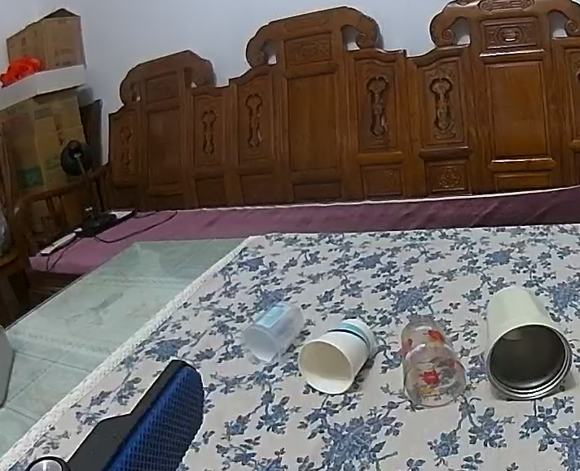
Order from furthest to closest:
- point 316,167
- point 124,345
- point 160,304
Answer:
1. point 316,167
2. point 160,304
3. point 124,345

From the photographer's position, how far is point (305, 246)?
1.04 metres

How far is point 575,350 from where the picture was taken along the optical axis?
51.3cm

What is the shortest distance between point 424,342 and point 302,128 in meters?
1.37

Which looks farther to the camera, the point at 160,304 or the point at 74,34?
the point at 74,34

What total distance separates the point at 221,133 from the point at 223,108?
0.326 feet

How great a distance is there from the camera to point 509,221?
48.43 inches

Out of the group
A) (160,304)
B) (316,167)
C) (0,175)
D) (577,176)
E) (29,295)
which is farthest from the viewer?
(0,175)

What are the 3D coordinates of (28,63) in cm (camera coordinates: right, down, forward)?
(-126.7, -76.6, 203.0)

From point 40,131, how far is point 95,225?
1.679 ft

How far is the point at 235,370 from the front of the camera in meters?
0.65

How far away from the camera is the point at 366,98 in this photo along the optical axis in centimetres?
166.0

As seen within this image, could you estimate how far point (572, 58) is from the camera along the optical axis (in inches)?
52.05

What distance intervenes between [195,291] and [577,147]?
1.20 metres

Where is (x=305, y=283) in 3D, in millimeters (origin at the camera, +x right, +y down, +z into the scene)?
(27, 83, 872)

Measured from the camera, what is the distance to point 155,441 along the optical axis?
0.10 metres

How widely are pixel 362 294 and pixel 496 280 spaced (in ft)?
0.69

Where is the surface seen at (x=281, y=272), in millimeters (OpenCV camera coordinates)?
(-17, 68, 939)

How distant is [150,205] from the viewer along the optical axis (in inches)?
85.30

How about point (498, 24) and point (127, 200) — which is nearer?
point (498, 24)

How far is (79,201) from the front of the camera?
208.5cm

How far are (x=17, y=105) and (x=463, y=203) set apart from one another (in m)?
1.92

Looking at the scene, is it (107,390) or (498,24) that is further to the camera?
(498,24)
